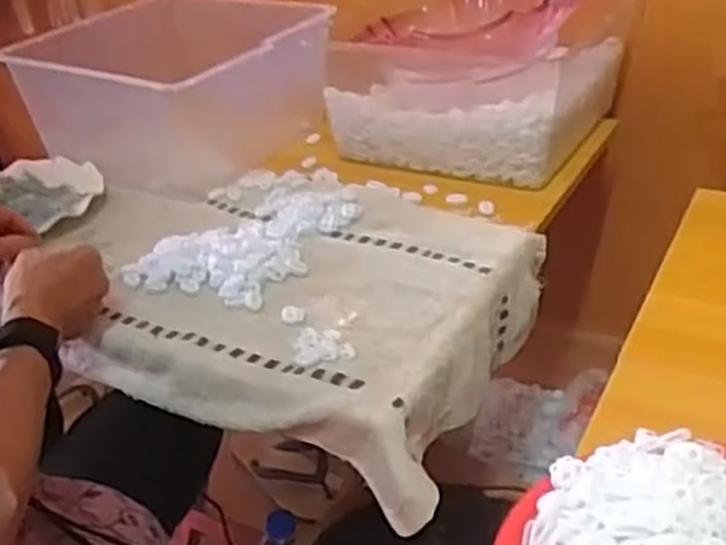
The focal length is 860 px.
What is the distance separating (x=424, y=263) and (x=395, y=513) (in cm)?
23.7

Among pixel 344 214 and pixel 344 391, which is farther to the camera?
pixel 344 214

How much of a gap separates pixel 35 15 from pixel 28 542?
1.037 metres

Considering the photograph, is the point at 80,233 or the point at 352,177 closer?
the point at 80,233

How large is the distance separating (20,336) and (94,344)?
12.6 cm

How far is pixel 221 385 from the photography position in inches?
26.06

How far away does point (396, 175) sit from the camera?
93.9cm

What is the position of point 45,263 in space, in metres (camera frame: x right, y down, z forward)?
(-0.245, -0.007, 0.653)

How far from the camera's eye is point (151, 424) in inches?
29.72

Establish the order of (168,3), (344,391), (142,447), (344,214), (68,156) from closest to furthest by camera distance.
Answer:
(344,391), (142,447), (344,214), (68,156), (168,3)

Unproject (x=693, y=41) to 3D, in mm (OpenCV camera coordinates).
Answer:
(359, -251, 969)

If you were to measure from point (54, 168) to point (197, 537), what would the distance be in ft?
1.656

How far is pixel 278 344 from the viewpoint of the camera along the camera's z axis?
68.2cm

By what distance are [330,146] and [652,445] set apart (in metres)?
0.554

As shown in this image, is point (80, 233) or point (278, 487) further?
point (278, 487)

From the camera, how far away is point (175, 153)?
89.0 centimetres

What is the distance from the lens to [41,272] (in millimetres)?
643

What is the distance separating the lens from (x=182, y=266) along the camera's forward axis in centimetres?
77.1

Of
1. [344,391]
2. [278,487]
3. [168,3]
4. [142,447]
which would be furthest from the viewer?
[278,487]

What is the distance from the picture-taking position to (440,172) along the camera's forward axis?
920 mm

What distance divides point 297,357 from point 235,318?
8.0 centimetres

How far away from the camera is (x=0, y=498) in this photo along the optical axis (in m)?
0.453

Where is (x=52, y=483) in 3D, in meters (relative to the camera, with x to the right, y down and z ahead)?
(-0.245, 0.167, 0.661)
